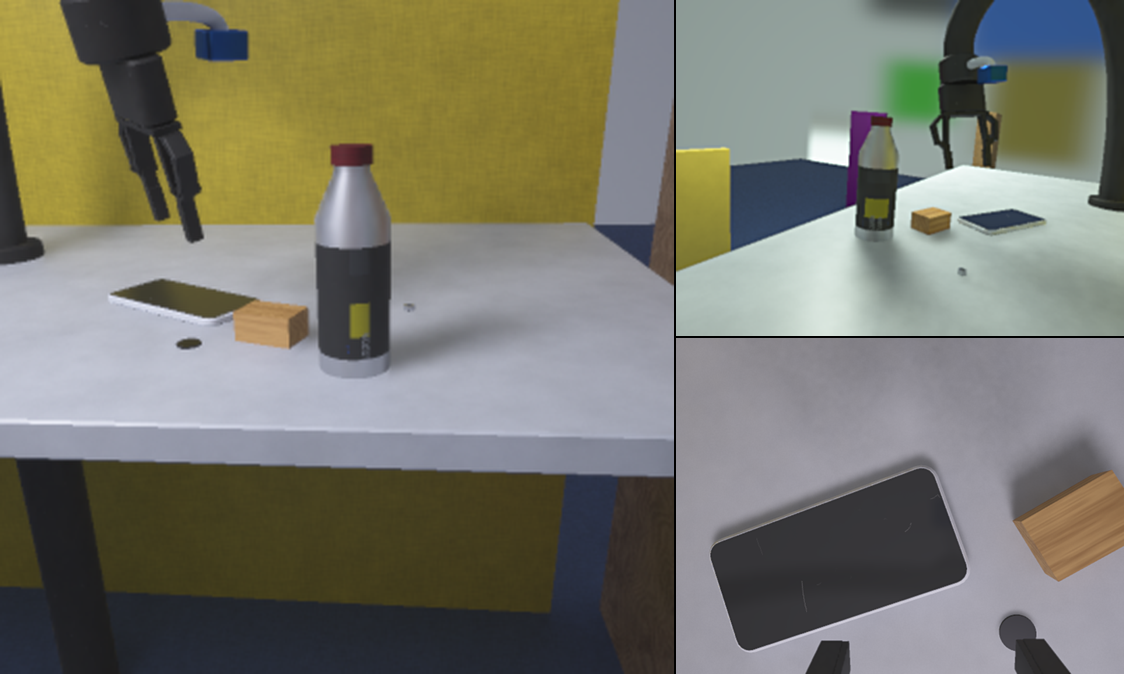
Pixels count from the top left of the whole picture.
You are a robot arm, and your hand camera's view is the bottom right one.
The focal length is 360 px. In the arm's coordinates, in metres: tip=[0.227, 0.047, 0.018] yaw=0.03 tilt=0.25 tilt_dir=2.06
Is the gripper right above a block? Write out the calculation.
Block: pixel (1075, 525)
Spot straight below the gripper: (936, 597)
Error right in the image ≈ 0.073 m
Error up in the image ≈ 0.045 m
Image right, in the arm's axes = (cos(yaw), sin(yaw)) = (cos(0.03), sin(0.03)) = (1.000, 0.030)
Image up, in the arm's axes = (-sin(yaw), cos(yaw)) = (-0.030, 1.000)
Move = error right × image right + error up × image up = 0.073 × (1.000, 0.030) + 0.045 × (-0.030, 1.000) = (0.072, 0.047) m
Goal = tip + move = (0.227, 0.047) + (0.072, 0.047) = (0.299, 0.094) m
Distance to move = √(0.072² + 0.047²) = 0.086 m
Lined up (within 0.02 m)? 0.086 ≥ 0.02, so no
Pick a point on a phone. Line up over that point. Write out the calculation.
Phone: pixel (839, 560)
Spot straight below the gripper: (936, 597)
Error right in the image ≈ -0.060 m
Error up in the image ≈ 0.024 m
Image right, in the arm's axes = (cos(yaw), sin(yaw)) = (cos(0.03), sin(0.03)) = (1.000, 0.030)
Image up, in the arm's axes = (-sin(yaw), cos(yaw)) = (-0.030, 1.000)
Move = error right × image right + error up × image up = -0.060 × (1.000, 0.030) + 0.024 × (-0.030, 1.000) = (-0.061, 0.022) m
Goal = tip + move = (0.227, 0.047) + (-0.061, 0.022) = (0.166, 0.069) m
Distance to move = √((-0.061)² + 0.022²) = 0.065 m
Lined up to begin with (within 0.02 m)? 0.065 ≥ 0.02, so no
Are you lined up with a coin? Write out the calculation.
Coin: pixel (1016, 630)
Spot straight below the gripper: (936, 597)
Error right in the image ≈ 0.046 m
Error up in the image ≈ -0.018 m
Image right, in the arm's axes = (cos(yaw), sin(yaw)) = (cos(0.03), sin(0.03)) = (1.000, 0.030)
Image up, in the arm's axes = (-sin(yaw), cos(yaw)) = (-0.030, 1.000)
Move = error right × image right + error up × image up = 0.046 × (1.000, 0.030) + (-0.018) × (-0.030, 1.000) = (0.047, -0.017) m
Goal = tip + move = (0.227, 0.047) + (0.047, -0.017) = (0.274, 0.030) m
Distance to move = √(0.047² + (-0.017)²) = 0.050 m
Lined up (within 0.02 m)? 0.050 ≥ 0.02, so no
